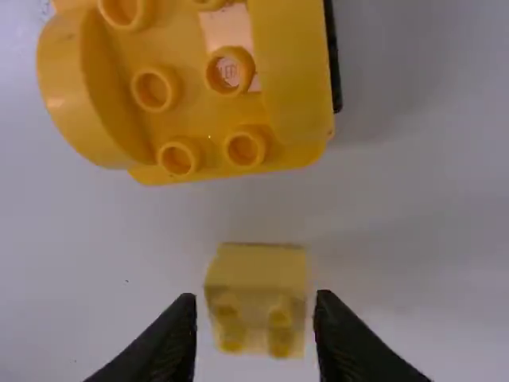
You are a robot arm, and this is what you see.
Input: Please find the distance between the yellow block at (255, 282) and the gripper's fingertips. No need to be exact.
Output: about 1 centimetre
